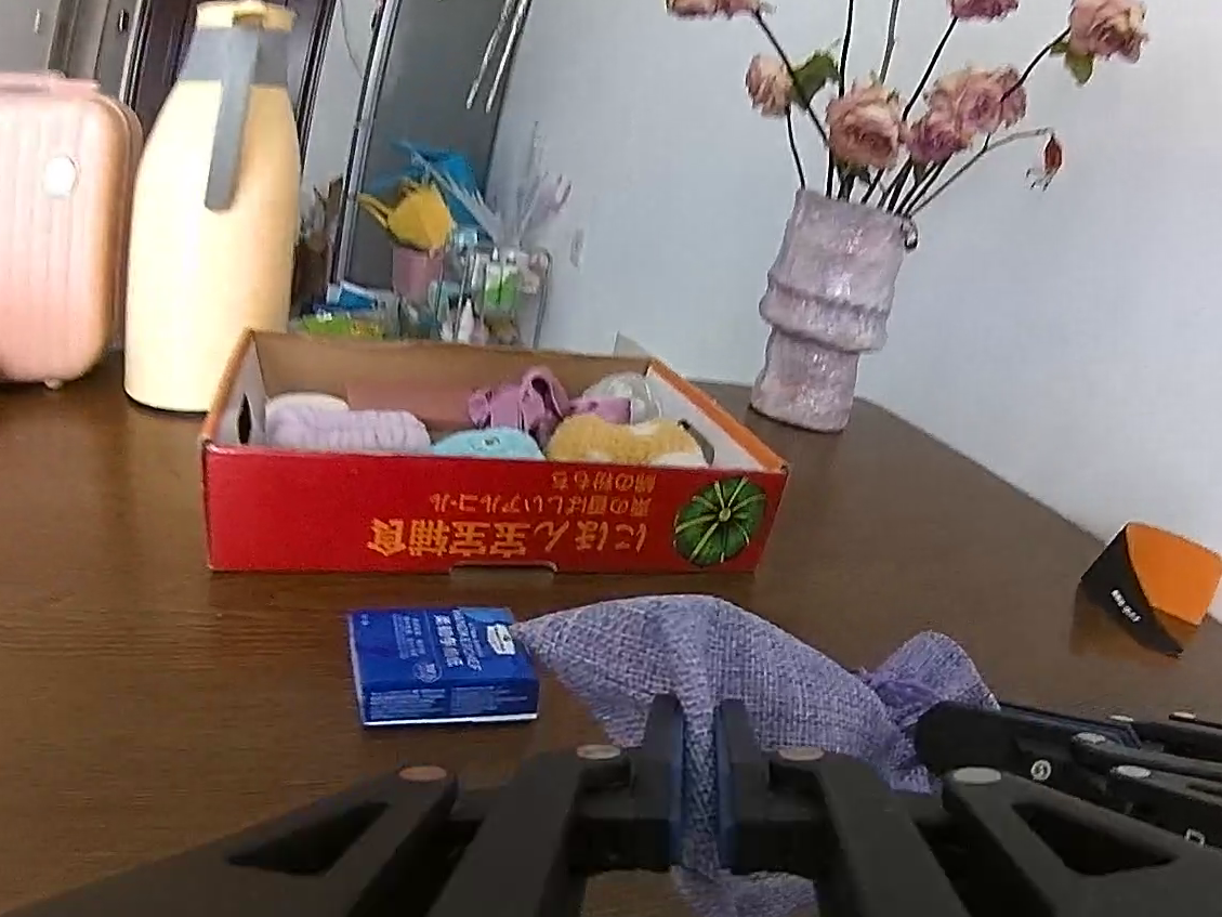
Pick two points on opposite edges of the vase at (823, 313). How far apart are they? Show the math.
Actual size ≈ 13.1 cm
Opposite edges: (765, 295), (886, 333)
Size in pixels = √((886 − 765)² + (333 − 295)²) = 127 px
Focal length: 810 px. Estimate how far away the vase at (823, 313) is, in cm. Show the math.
Distance from the camera = focal length × actual size ÷ size in pixels = 810 × 13.1 ÷ 127 = 83.6 cm
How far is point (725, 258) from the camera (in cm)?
141.8
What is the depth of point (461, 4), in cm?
257.6
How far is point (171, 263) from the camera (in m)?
0.47
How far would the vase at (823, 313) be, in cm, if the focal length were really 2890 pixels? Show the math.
Distance from the camera = focal length × actual size ÷ size in pixels = 2890 × 13.1 ÷ 127 = 298.1 cm
